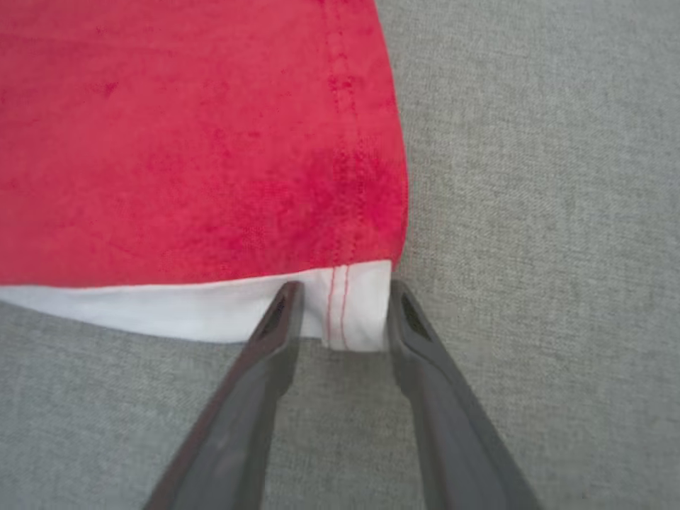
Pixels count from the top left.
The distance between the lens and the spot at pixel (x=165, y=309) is 4.3 inches.
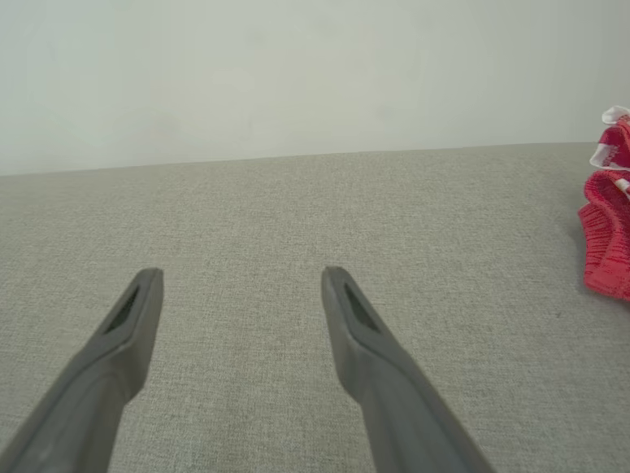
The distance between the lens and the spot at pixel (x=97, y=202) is 13.7 inches.
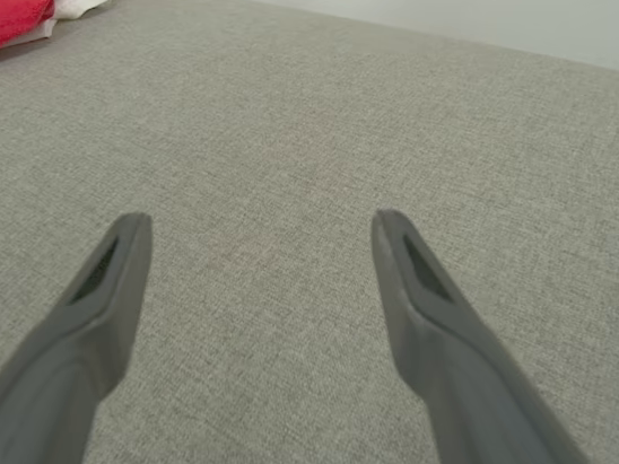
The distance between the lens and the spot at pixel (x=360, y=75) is 11.9 inches.
